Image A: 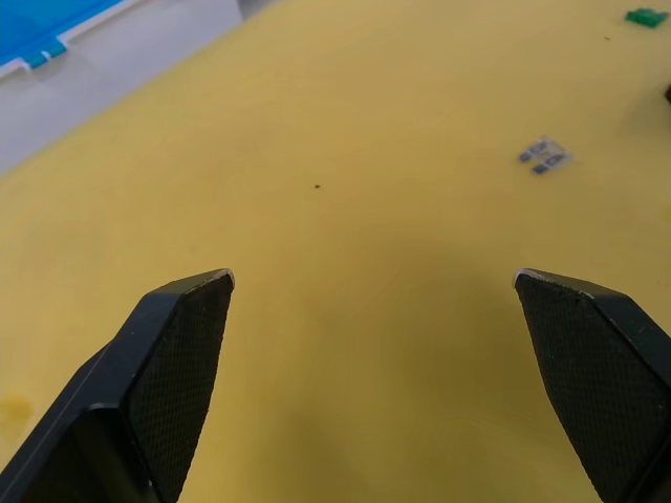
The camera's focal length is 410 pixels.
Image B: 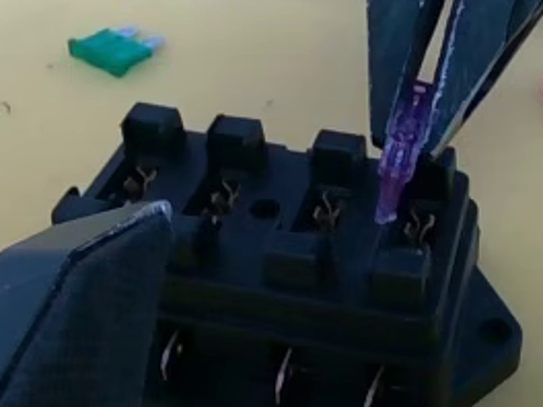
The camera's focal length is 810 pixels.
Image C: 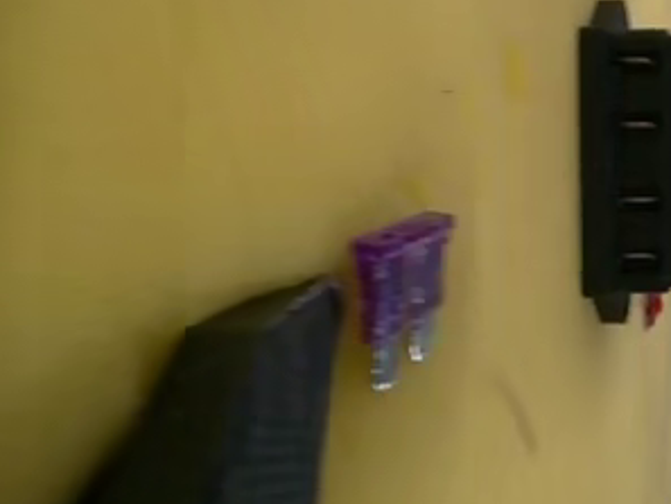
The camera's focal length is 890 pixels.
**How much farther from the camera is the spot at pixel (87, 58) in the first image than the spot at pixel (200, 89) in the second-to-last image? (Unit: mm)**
53 millimeters

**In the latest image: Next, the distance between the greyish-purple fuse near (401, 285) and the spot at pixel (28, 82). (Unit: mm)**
53 millimeters

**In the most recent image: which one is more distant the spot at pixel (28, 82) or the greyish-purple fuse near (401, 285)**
the greyish-purple fuse near (401, 285)

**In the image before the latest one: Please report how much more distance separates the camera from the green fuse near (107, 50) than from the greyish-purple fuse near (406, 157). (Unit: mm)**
105 millimeters

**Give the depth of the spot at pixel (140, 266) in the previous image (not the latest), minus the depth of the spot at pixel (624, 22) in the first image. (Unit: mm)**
-140 millimeters

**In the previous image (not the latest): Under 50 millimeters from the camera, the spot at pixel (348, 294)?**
no

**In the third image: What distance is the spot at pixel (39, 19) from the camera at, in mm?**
72 millimeters

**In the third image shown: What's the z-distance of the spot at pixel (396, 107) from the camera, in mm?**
126 millimeters

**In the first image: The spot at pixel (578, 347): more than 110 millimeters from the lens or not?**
no

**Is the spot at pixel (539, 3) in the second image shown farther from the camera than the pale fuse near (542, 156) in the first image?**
no

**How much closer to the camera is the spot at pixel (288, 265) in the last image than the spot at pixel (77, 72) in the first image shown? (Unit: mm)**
165 millimeters

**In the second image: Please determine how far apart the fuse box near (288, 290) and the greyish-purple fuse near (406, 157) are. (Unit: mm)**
27 millimeters

